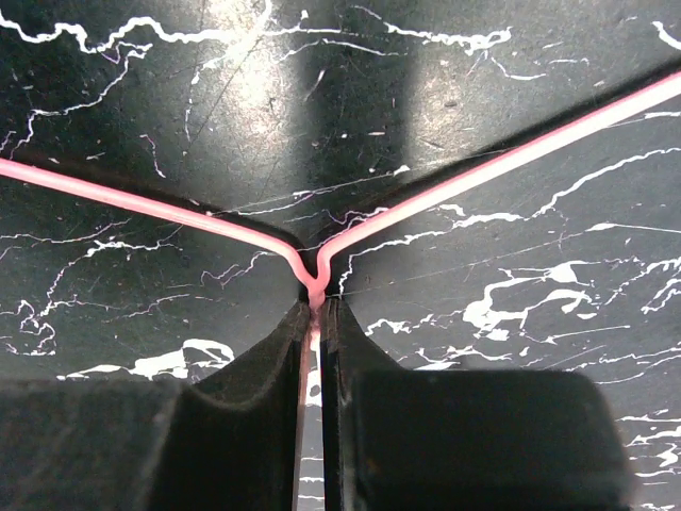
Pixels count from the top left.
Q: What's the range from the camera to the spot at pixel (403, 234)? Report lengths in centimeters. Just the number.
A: 12.9
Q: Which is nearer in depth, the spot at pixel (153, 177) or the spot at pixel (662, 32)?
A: spot at pixel (662, 32)
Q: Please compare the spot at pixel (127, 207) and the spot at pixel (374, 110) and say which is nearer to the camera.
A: spot at pixel (374, 110)
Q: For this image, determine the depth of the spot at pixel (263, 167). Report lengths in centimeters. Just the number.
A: 11.6
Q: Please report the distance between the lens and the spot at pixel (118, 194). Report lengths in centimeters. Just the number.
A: 12.3
